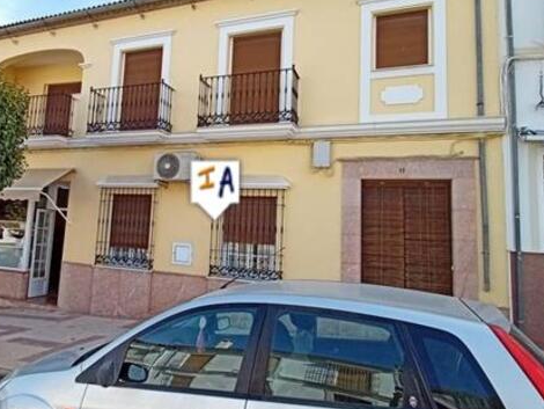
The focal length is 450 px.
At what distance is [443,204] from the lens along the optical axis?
8232 mm

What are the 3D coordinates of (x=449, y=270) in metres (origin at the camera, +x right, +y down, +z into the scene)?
(2.88, 1.07, 8.12)

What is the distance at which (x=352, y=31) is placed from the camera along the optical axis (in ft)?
28.5

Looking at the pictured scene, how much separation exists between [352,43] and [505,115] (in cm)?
285

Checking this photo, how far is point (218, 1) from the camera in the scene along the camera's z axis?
959 centimetres

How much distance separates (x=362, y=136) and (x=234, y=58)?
325 centimetres

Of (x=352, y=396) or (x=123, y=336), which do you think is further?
(x=123, y=336)

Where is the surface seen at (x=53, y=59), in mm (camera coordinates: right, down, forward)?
(-5993, -3978, 11609)

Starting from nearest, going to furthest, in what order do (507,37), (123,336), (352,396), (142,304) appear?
(352,396) → (123,336) → (507,37) → (142,304)

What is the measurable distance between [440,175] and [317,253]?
8.07 ft

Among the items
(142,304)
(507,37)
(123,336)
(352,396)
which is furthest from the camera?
(142,304)

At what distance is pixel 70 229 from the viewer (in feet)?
33.4

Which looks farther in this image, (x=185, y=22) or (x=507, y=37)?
(x=185, y=22)

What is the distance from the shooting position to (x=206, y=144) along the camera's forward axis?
9.43m

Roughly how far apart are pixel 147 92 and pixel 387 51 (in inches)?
200

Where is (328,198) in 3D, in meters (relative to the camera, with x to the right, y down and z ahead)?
(0.99, -0.13, 8.61)

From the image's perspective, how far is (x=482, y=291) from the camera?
25.8 feet

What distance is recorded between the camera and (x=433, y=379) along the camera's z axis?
2.43 metres

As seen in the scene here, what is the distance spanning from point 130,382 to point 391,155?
658 centimetres

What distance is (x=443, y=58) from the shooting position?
27.0 feet

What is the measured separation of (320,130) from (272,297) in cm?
622

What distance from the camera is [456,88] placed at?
8.15m
